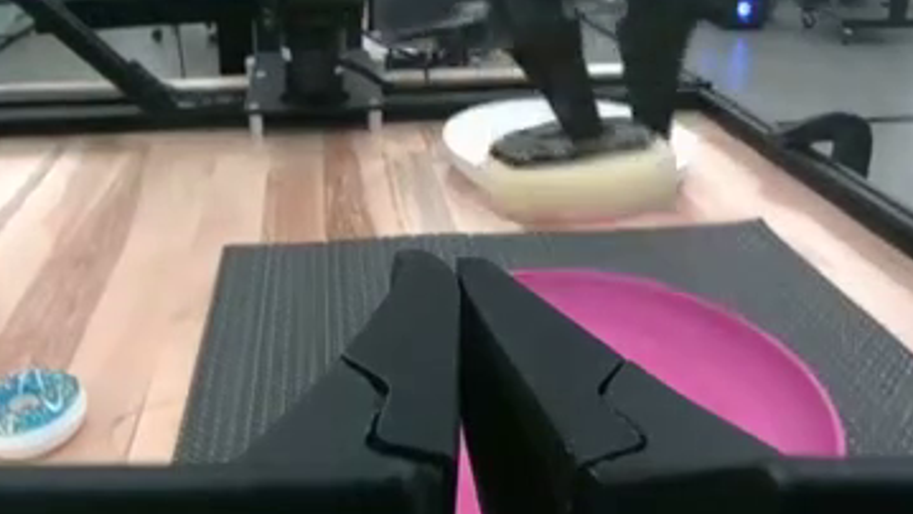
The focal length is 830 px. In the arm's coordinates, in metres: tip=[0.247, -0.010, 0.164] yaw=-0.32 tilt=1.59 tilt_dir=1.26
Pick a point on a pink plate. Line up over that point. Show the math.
Pink plate: pixel (680, 334)
Where the gripper would land: below the picture
Gap right in the picture: about 0.142 m
Gap up in the picture: about 0.251 m
Picture right, in the arm's axes = (cos(yaw), sin(yaw)) = (cos(-0.32), sin(-0.32)) = (0.949, -0.315)
Picture up, in the arm's axes = (-sin(yaw), cos(yaw)) = (0.315, 0.949)
Move = gap right * picture right + gap up * picture up = 0.142 * (0.949, -0.315) + 0.251 * (0.315, 0.949) = (0.214, 0.193) m
Goal = tip + move = (0.247, -0.010) + (0.214, 0.193) = (0.461, 0.183) m
Distance to move = sqrt(0.214^2 + 0.193^2) = 0.288 m
Lined up already (within 0.02 m)? 0.288 >= 0.02, so no
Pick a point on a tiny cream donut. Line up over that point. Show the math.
Tiny cream donut: pixel (29, 408)
Where the gripper would land: below the picture
Gap right in the picture: about -0.153 m
Gap up in the picture: about 0.199 m
Picture right, in the arm's axes = (cos(yaw), sin(yaw)) = (cos(-0.32), sin(-0.32)) = (0.949, -0.315)
Picture up, in the arm's axes = (-sin(yaw), cos(yaw)) = (0.315, 0.949)
Move = gap right * picture right + gap up * picture up = -0.153 * (0.949, -0.315) + 0.199 * (0.315, 0.949) = (-0.083, 0.237) m
Goal = tip + move = (0.247, -0.010) + (-0.083, 0.237) = (0.164, 0.227) m
Distance to move = sqrt((-0.083)^2 + 0.237^2) = 0.251 m
Lined up already (within 0.02 m)? 0.251 >= 0.02, so no
